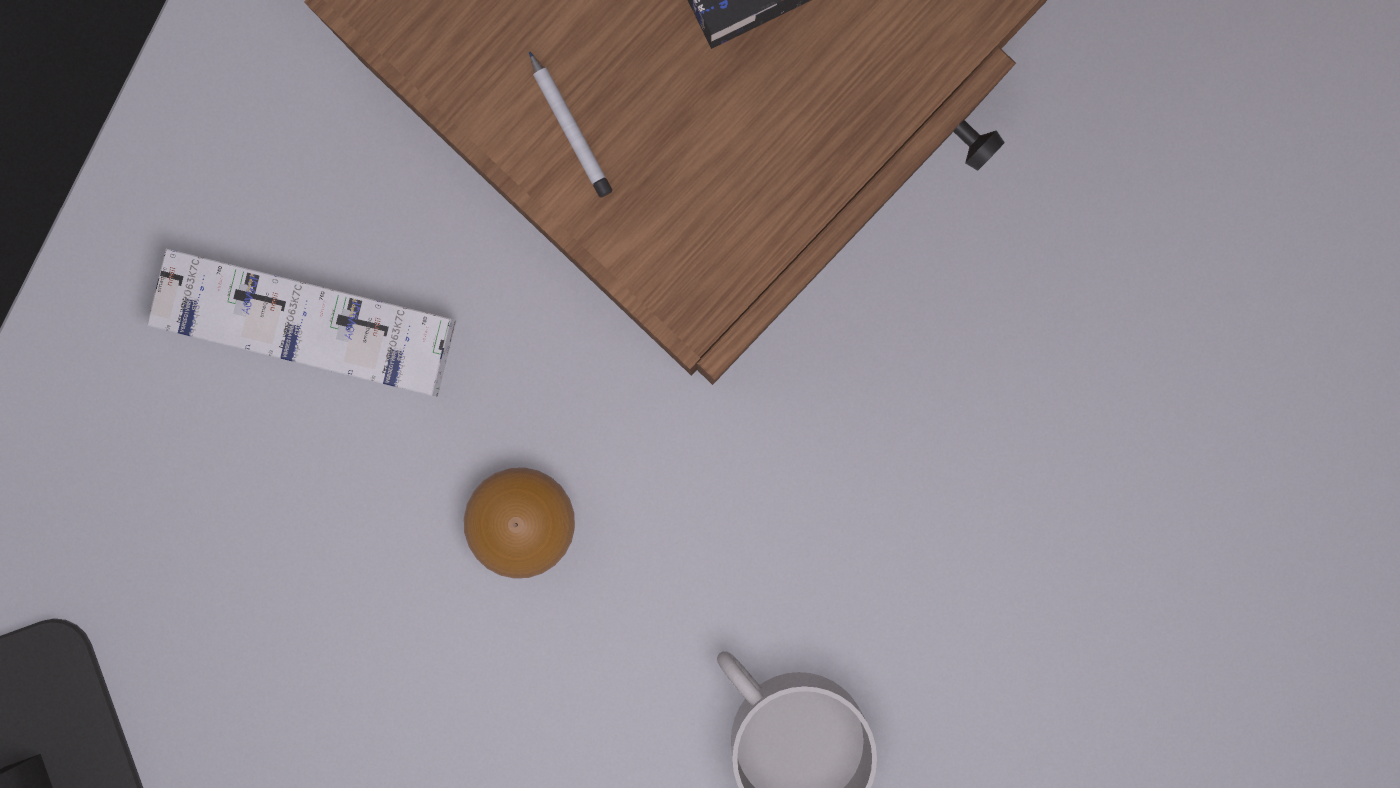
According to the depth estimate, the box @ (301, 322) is one hundred seventy-six centimetres from the camera.
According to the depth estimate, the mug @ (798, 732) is one hundred seventy-nine centimetres from the camera.
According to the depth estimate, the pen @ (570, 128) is one hundred fifty-two centimetres from the camera.
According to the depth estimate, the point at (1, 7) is two hundred sixty-four centimetres from the camera.
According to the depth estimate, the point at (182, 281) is one hundred seventy-six centimetres from the camera.
